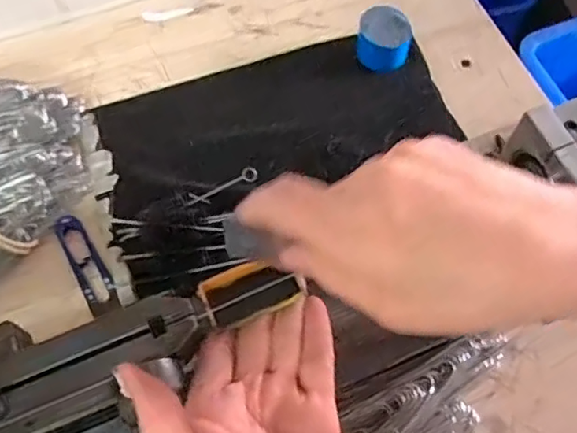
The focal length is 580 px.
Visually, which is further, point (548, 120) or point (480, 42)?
point (480, 42)

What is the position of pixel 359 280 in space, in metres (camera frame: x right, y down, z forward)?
(0.028, 0.025, 0.222)

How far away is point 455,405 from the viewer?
1.396 feet

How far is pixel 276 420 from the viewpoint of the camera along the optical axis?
0.279 meters

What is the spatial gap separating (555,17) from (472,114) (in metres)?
0.827

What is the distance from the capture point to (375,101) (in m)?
0.541

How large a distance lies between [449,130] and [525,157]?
193 millimetres

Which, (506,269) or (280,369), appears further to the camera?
(280,369)

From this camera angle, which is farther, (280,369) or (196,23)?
(196,23)

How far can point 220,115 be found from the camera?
0.547m

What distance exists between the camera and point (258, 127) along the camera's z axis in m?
0.540

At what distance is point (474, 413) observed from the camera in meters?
0.425

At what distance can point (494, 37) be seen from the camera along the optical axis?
0.587 m

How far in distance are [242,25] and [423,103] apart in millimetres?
198

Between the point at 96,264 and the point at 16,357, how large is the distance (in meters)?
0.195

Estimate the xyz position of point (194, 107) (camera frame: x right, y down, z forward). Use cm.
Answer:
(-8.5, -10.0, 55.1)

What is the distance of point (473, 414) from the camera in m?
0.424

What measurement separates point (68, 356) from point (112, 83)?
0.341 m

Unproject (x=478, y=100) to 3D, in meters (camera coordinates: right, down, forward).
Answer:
(0.184, -0.112, 0.548)

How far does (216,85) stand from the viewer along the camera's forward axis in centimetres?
56.2

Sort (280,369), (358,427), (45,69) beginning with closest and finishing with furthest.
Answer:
(280,369)
(358,427)
(45,69)

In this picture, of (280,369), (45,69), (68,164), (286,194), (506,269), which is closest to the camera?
(506,269)

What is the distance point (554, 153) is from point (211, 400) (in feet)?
0.744
